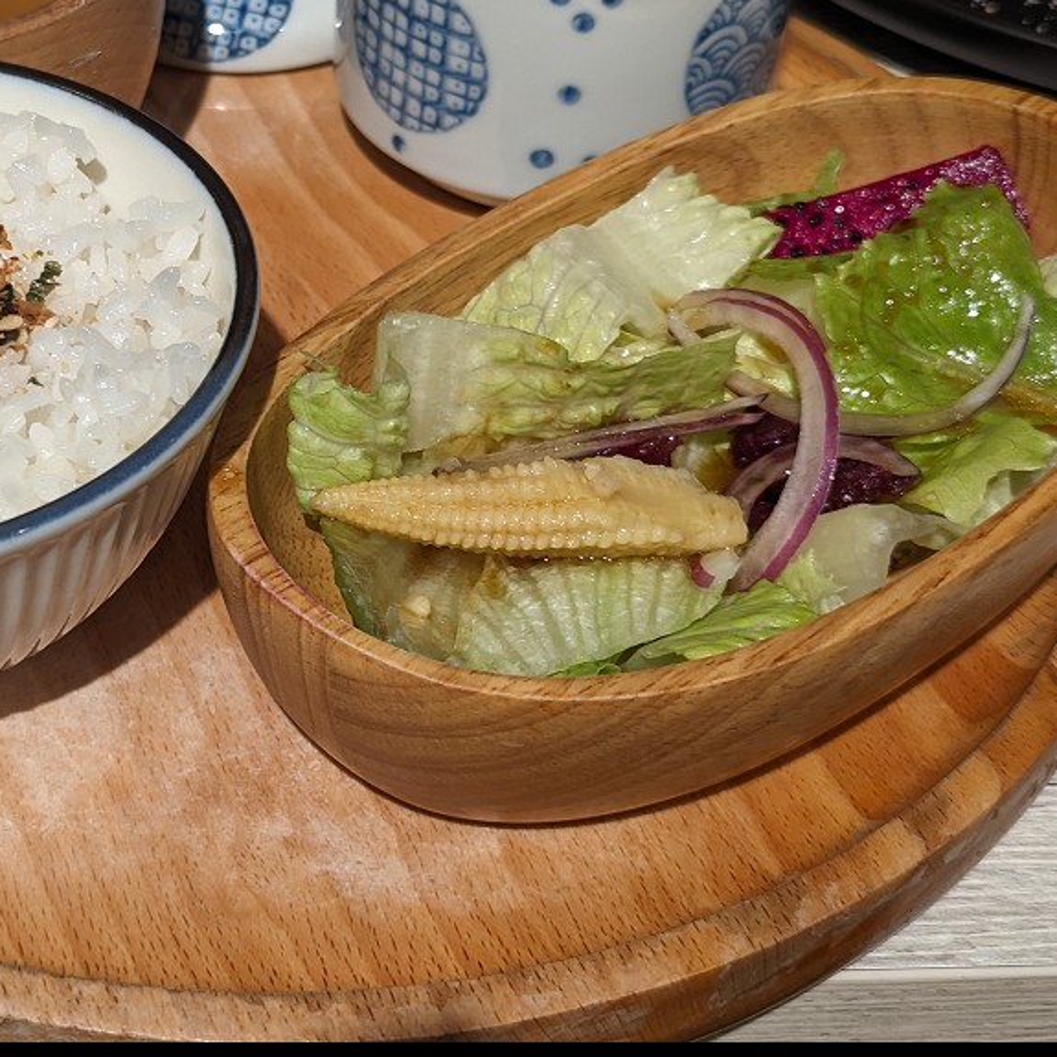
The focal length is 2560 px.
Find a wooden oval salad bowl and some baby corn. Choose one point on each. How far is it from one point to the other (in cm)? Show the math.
Wooden oval salad bowl: pixel (756, 681), depth ~ 35.9 cm
Baby corn: pixel (545, 508), depth ~ 38.3 cm
Gap in the image plane ~ 3.6 cm
Depth gap = 38.3 - 35.9 = 2.4 cm
Total distance = sqrt(gap in the image plane**2 + depth gap**2) = sqrt(3.6**2 + 2.4**2) = 4.3 cm
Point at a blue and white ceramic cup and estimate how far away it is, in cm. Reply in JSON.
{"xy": [557, 8], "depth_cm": 46.1}
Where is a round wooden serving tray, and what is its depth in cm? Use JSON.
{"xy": [206, 791], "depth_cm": 40.1}
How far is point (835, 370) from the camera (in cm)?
42.0
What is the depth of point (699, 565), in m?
0.394
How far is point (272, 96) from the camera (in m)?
0.542
